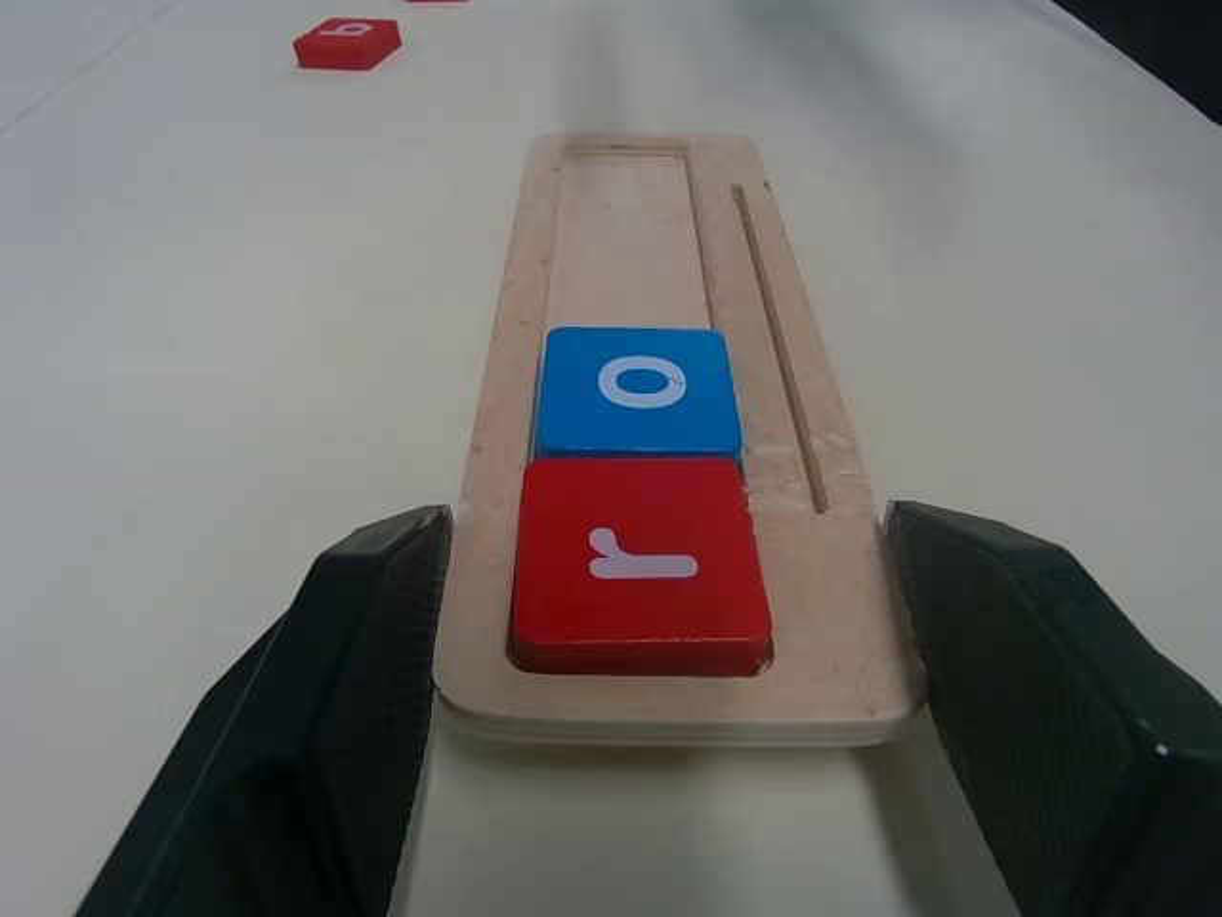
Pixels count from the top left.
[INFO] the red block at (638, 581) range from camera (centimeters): 9.2
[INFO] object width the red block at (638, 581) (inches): 1.2
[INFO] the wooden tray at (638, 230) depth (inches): 6.8
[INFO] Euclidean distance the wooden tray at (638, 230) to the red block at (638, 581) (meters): 0.107
